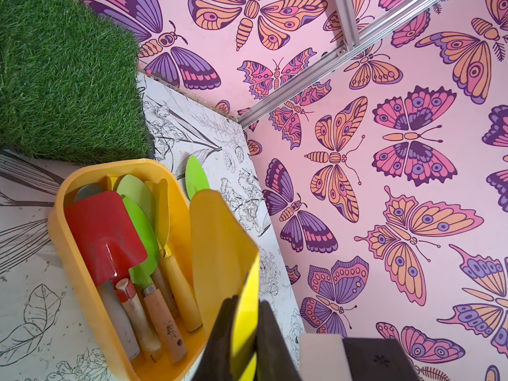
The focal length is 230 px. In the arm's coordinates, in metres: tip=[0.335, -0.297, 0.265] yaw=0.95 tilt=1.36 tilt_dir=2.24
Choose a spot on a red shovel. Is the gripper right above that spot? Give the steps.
Red shovel: pixel (102, 230)
Spot straight below the gripper: (30, 365)
Error right in the image ≈ -0.010 m, after correcting for the viewing angle (in raw pixels, the point is right of the landing spot)
Error up in the image ≈ 0.107 m
Image right, in the arm's axes = (cos(yaw), sin(yaw)) = (cos(0.95), sin(0.95)) = (0.582, 0.813)
Image up, in the arm's axes = (-sin(yaw), cos(yaw)) = (-0.813, 0.582)
Move = error right × image right + error up × image up = -0.010 × (0.582, 0.813) + 0.107 × (-0.813, 0.582) = (-0.093, 0.054) m
Target = tip + move = (0.335, -0.297) + (-0.093, 0.054) = (0.242, -0.243) m
Distance to move = √((-0.093)² + 0.054²) = 0.108 m
Lined up (within 0.02 m)? 0.108 ≥ 0.02, so no
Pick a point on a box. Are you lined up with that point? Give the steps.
Box: pixel (87, 181)
Spot straight below the gripper: (30, 365)
Error right in the image ≈ -0.044 m, after correcting for the viewing angle (in raw pixels, the point is right of the landing spot)
Error up in the image ≈ 0.159 m
Image right, in the arm's axes = (cos(yaw), sin(yaw)) = (cos(0.95), sin(0.95)) = (0.582, 0.813)
Image up, in the arm's axes = (-sin(yaw), cos(yaw)) = (-0.813, 0.582)
Move = error right × image right + error up × image up = -0.044 × (0.582, 0.813) + 0.159 × (-0.813, 0.582) = (-0.155, 0.057) m
Target = tip + move = (0.335, -0.297) + (-0.155, 0.057) = (0.180, -0.240) m
Distance to move = √((-0.155)² + 0.057²) = 0.165 m
Lined up (within 0.02 m)? 0.165 ≥ 0.02, so no
